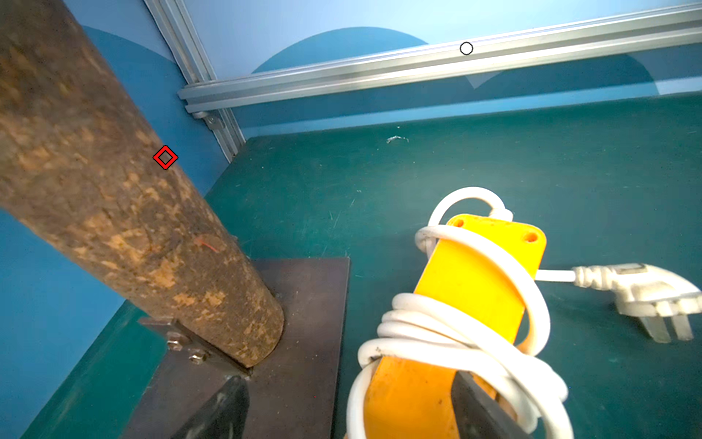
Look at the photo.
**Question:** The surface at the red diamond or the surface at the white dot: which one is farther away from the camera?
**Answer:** The more distant is the surface at the white dot.

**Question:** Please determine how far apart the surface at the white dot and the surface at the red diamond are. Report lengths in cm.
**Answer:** About 33.6 cm apart.

